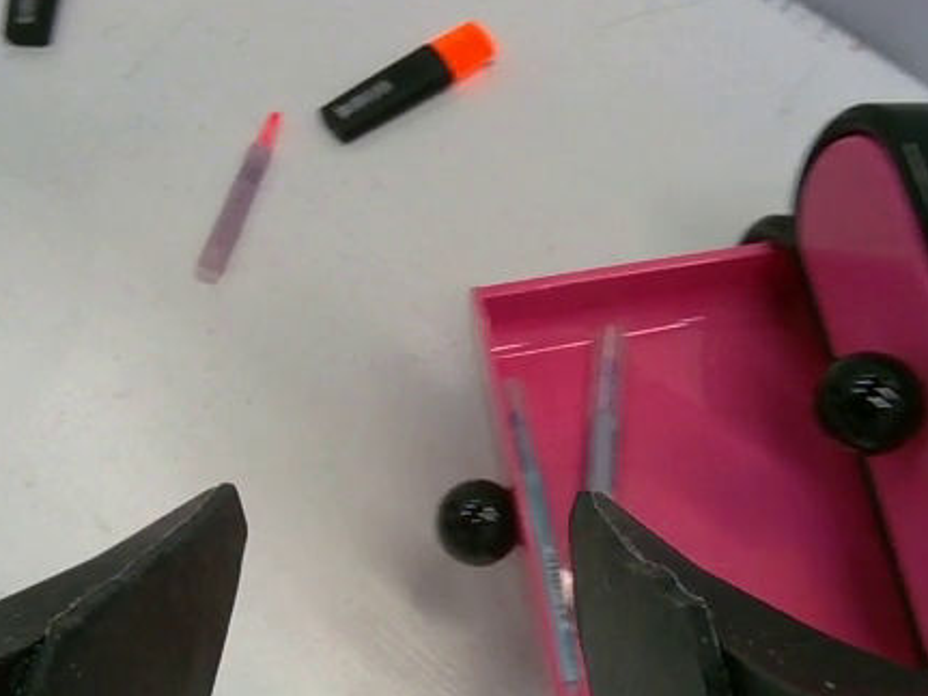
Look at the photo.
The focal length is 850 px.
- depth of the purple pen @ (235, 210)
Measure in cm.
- about 42.0 centimetres
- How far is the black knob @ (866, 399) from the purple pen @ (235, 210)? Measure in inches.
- about 12.0 inches
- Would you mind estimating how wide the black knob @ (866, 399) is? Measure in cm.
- about 2.8 centimetres
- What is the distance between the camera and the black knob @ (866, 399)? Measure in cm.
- about 23.7 centimetres
